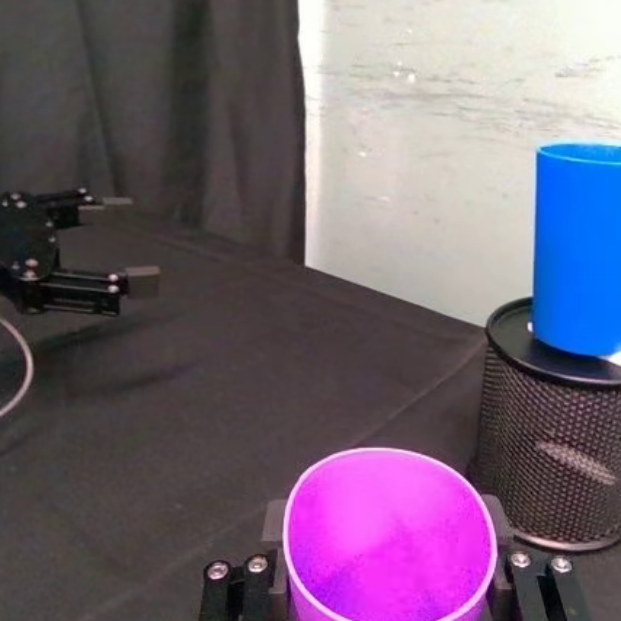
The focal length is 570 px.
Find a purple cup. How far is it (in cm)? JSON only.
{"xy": [389, 533], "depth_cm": 16.9}
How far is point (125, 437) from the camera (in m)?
0.35
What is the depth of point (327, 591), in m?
0.17
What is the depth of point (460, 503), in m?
0.15
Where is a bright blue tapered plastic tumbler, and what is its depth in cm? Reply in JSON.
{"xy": [611, 202], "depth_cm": 21.0}
